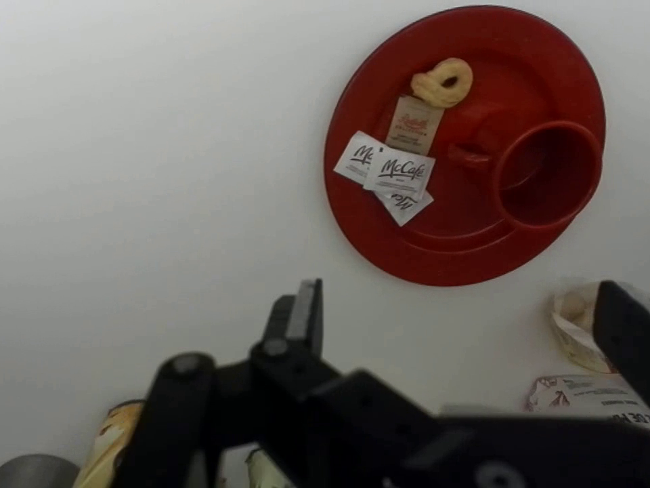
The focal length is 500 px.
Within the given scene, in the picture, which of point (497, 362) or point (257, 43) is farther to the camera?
point (497, 362)

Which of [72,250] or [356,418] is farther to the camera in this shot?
[72,250]

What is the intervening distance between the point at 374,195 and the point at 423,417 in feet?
1.295

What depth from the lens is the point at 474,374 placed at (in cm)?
59.0

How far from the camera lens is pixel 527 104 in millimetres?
446

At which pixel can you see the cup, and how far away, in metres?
[549, 177], 0.462 metres

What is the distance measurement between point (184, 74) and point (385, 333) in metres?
0.329

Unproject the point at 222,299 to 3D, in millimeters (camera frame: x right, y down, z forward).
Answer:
(-105, 57, 521)

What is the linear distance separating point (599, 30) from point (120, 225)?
0.468 m

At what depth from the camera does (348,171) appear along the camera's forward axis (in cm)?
45.0

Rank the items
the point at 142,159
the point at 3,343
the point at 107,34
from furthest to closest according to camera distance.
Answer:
1. the point at 3,343
2. the point at 142,159
3. the point at 107,34

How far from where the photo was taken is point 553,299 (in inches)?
21.60

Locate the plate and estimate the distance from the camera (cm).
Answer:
[444, 268], 51.0 cm

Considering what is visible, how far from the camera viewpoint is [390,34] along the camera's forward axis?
417 millimetres

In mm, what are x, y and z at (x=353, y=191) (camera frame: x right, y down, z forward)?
(26, -49, 461)

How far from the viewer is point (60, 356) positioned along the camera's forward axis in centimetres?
54.1

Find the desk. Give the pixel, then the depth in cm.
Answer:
[132,189], 46.6 cm

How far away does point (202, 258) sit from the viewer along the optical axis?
1.638 ft

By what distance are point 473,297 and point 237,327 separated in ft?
0.847

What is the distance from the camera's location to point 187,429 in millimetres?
90
